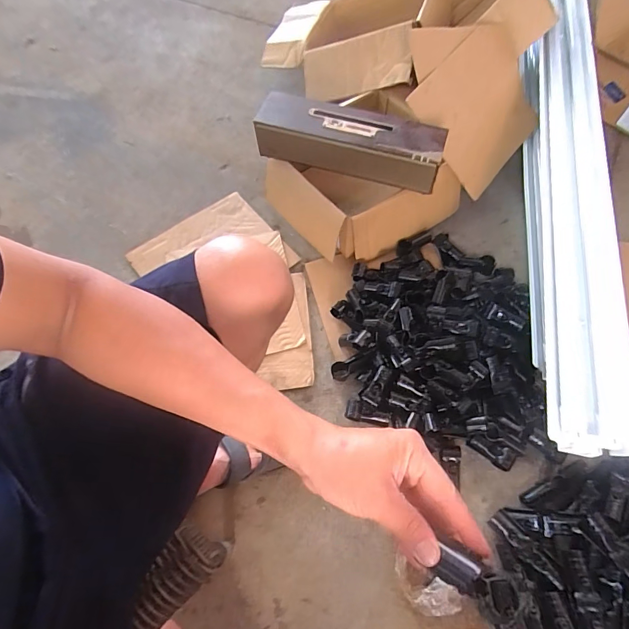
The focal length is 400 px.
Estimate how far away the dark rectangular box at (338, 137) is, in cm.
81.8
